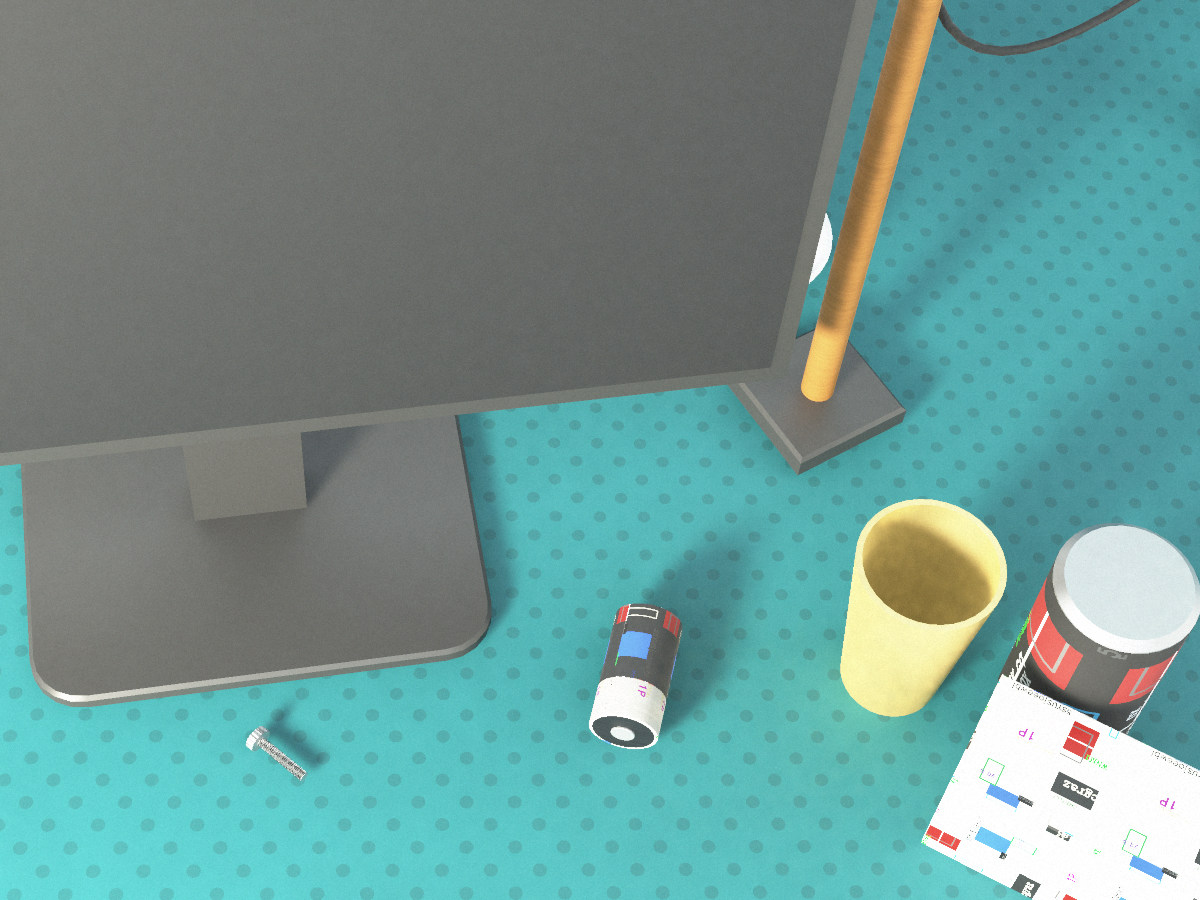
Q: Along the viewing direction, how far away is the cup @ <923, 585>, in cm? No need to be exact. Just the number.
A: 102
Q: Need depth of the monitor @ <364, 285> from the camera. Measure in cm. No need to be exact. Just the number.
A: 91
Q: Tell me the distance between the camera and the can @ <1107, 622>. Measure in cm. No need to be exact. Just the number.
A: 93
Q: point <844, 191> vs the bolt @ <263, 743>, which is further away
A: point <844, 191>
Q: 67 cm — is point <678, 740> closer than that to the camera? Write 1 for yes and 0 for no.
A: 0
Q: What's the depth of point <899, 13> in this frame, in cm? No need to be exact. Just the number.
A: 89
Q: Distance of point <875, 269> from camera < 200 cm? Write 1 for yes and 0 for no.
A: 1
